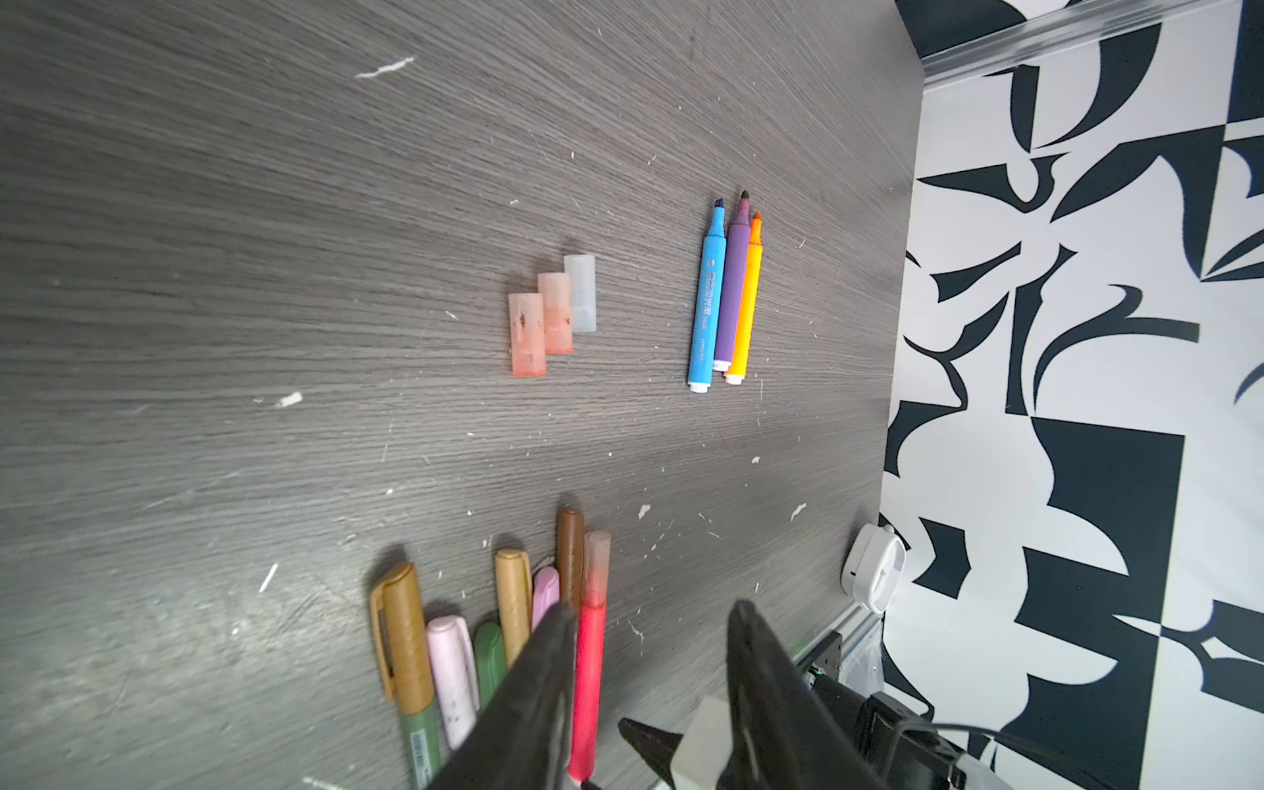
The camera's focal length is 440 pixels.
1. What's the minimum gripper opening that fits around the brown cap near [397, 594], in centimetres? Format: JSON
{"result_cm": 2.0}
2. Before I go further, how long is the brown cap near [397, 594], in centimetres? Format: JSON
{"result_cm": 5.8}
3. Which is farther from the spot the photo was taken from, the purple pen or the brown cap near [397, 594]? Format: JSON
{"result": "purple pen"}
